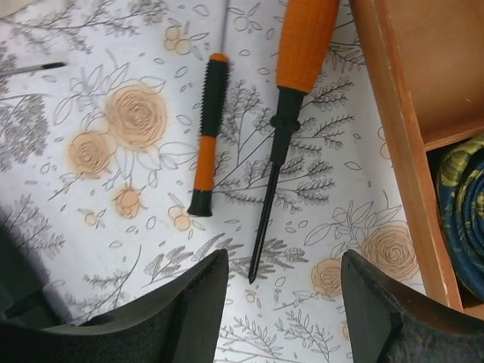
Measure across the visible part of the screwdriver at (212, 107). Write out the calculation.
Real size ≈ 1.3 cm
Edges: (201, 106), (223, 109)
Size in the image = √((223 − 201)² + (109 − 106)²) = 22 px
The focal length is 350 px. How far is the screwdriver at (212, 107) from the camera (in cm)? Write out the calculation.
Distance = focal length × real size ÷ size in the image = 350 × 1.3 ÷ 22 = 20.7 cm
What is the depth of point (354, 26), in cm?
19.2
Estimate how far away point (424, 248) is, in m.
0.188
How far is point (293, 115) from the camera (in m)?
0.192
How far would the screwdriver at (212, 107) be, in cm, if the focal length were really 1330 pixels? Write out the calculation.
Distance = focal length × real size ÷ size in the image = 1330 × 1.3 ÷ 22 = 78.6 cm
